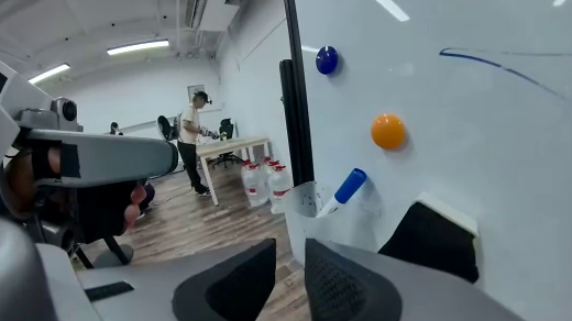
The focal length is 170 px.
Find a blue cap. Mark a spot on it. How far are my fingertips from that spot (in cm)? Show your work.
Where the fingertips would meet: at (280, 236), depth: about 10.7 cm
Blue cap: at (350, 186), depth: about 15.9 cm
Ahead = object depth - fingertip depth = 15.9 - 10.7 = 5.2 cm
Right of the fingertips: about 6.6 cm
Down from the fingertips: about -2.5 cm
Total distance = sqrt(ahead^2 + right^2 + down^2) = sqrt(5.2^2 + 6.6^2 + (-2.5)^2) = 8.8 cm
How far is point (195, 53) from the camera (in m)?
3.50
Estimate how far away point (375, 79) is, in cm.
12.7
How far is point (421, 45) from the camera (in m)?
0.09
